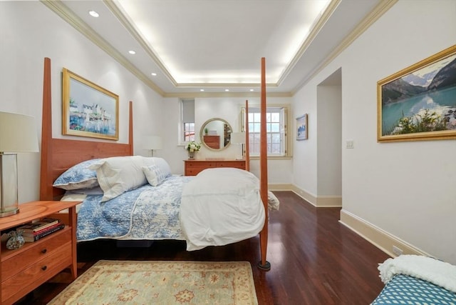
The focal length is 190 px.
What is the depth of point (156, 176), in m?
2.324
